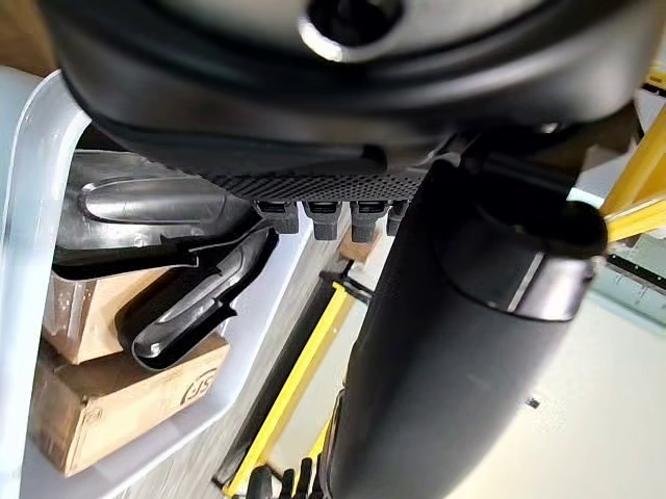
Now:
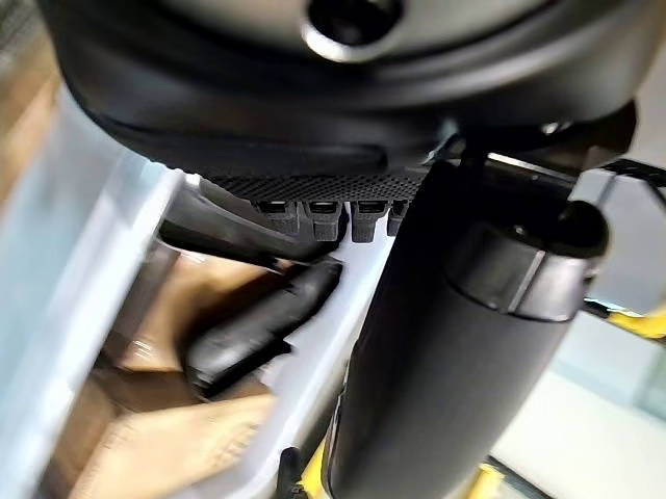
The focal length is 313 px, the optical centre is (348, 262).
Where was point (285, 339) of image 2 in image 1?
[230, 304]
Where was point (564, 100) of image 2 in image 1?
on the gripper
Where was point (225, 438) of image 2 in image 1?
[192, 382]
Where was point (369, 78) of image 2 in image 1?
on the gripper
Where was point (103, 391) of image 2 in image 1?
[67, 385]
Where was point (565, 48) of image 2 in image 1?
on the gripper
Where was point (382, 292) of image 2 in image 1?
on the gripper
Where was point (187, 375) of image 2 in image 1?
[139, 354]
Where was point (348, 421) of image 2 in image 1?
on the gripper
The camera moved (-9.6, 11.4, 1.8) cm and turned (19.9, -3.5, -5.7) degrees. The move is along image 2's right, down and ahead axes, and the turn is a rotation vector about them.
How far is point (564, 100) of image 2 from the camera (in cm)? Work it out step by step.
Match in image 1: it moves with the camera, so can't triangulate
Depth by eye ≈ 4.7 cm
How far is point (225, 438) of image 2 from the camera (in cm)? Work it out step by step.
Match in image 1: (192, 382)
Lens distortion: small
Without the rotation = (192, 382) rotated by (-19.9, 3.5, 5.7) degrees = (166, 505)
Parallax in y = 505 - 438 = 67 px
Pixels from centre = 505 - 262 = 243 px
Depth = (focal length × move down - pixels from centre × move ahead) / parallax = (313 × 11.4 - 243 × 1.8) / 67 = (3568.2 - 437.4) / 67 = 3130.8 / 67 = 46.7 cm
